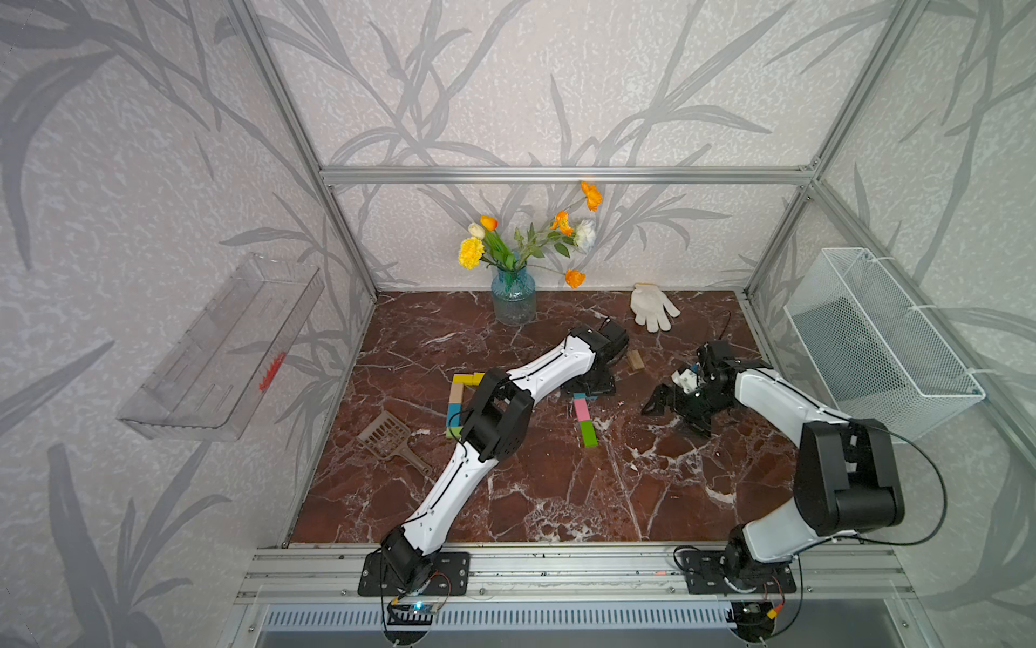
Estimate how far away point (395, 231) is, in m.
1.106
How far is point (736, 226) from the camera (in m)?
1.107
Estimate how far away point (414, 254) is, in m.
1.169
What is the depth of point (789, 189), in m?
1.016
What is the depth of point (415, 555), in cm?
63.9
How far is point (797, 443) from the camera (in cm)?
51.3
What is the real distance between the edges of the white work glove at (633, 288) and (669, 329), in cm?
16.9
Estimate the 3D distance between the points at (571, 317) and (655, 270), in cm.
31.1
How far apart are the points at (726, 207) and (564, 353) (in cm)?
68.4
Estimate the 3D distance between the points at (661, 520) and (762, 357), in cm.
54.2
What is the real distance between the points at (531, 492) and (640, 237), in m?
0.738
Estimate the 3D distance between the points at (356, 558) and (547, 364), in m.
0.554
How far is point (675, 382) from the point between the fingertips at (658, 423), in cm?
10.0
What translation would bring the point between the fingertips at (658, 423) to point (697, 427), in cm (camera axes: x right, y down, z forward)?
5.8, -1.0, -8.1
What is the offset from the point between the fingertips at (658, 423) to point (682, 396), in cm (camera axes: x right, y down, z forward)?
3.1, -7.3, -6.8
